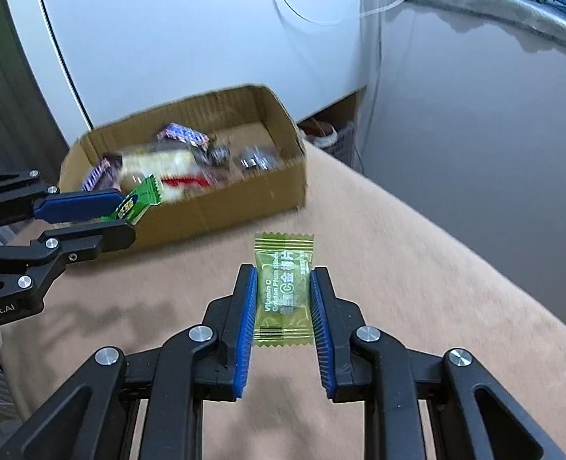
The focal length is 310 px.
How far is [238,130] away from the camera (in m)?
0.385

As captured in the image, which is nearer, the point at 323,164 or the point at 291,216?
the point at 291,216

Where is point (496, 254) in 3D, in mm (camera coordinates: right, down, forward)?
(561, 79, 668)

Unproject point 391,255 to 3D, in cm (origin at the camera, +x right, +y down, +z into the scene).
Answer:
(9.7, 2.4, 26.5)

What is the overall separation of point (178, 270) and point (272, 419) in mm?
156

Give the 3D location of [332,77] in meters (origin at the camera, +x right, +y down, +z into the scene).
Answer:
(0.111, -0.332, 0.610)

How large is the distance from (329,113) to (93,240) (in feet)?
2.504

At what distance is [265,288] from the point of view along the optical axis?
4.69 inches

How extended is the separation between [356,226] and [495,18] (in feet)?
1.630

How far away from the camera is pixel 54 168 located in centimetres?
42.9

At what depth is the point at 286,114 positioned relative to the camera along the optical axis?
298 millimetres

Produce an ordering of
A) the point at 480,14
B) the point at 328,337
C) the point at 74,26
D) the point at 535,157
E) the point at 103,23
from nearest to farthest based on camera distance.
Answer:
1. the point at 328,337
2. the point at 74,26
3. the point at 103,23
4. the point at 480,14
5. the point at 535,157

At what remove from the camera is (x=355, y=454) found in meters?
0.170

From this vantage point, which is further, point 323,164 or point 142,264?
point 323,164

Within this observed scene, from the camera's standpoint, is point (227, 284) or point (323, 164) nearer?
point (227, 284)

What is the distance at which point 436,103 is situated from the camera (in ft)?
1.920

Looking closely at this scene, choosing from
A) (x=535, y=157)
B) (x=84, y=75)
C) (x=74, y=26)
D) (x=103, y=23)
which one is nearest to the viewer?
(x=74, y=26)

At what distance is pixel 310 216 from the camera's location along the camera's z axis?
11.78 inches

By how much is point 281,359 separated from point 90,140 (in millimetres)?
345

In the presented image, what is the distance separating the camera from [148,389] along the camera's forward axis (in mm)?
67

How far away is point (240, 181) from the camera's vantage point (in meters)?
0.248

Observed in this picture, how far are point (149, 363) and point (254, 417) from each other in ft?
0.512

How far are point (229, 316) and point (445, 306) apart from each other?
0.694 feet
